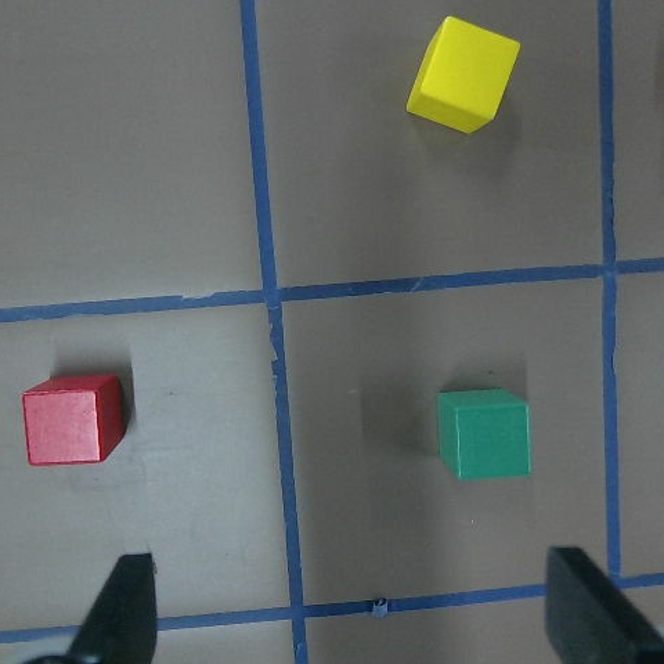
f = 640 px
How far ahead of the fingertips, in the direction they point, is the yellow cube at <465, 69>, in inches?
around 9.3 inches
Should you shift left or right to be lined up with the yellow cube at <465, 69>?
right
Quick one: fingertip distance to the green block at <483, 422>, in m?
around 0.267 meters
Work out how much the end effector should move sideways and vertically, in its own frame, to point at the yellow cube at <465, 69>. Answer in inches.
3.4 inches to the right, then 7.5 inches up
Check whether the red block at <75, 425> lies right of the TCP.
no
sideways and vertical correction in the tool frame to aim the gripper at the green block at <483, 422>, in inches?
4.2 inches to the right, then 1.0 inches down
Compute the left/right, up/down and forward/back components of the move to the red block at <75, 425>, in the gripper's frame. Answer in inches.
5.8 inches to the left, then 0.9 inches down, then 8.9 inches forward
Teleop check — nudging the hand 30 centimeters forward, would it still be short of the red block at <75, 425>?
no
